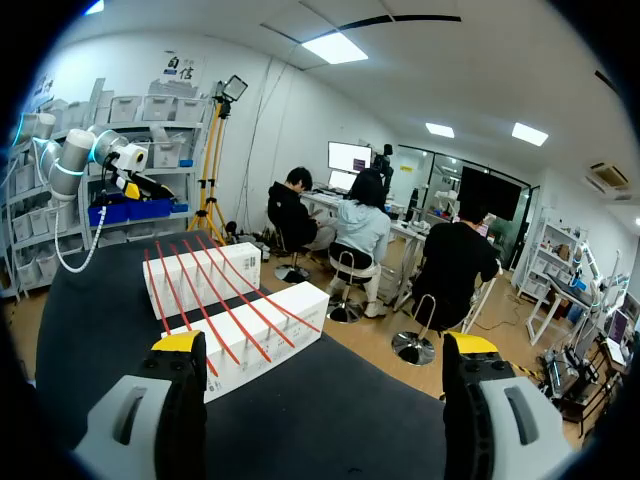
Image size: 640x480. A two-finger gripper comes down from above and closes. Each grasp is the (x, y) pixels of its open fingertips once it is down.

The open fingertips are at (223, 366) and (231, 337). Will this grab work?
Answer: No

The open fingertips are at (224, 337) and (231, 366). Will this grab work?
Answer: No

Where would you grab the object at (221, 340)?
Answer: [[203, 349], [239, 336]]

